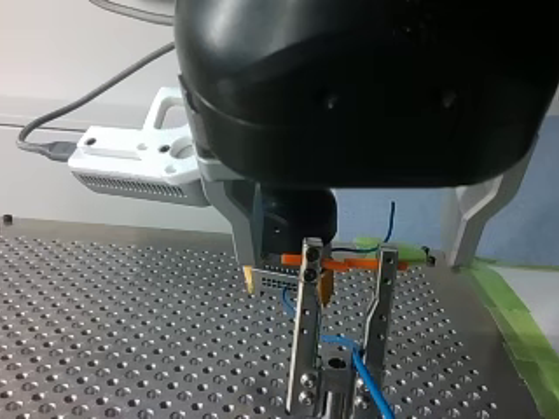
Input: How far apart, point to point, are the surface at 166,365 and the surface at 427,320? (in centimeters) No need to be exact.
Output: 23
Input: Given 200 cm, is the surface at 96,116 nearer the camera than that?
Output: yes
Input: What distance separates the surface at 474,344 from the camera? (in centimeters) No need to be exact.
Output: 44
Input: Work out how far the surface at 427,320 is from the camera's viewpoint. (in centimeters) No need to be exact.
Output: 47
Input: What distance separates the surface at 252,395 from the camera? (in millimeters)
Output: 356
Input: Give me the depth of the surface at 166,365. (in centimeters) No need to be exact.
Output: 38
